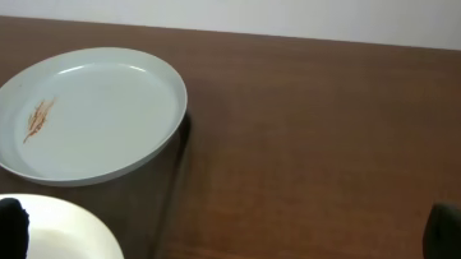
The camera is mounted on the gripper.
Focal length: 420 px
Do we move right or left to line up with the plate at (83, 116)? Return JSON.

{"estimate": "left"}

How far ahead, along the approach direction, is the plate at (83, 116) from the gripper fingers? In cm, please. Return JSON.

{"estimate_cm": 27.9}

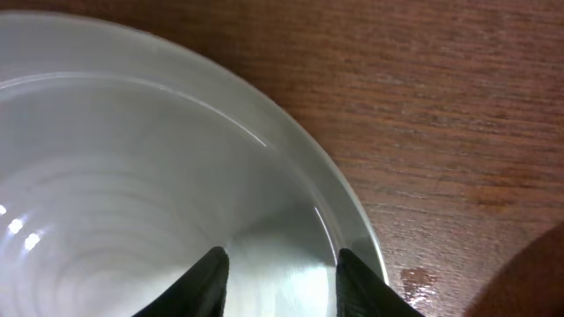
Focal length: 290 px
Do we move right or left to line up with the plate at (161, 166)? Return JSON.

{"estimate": "left"}

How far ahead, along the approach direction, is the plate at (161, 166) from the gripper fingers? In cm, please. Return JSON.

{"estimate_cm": 2.5}

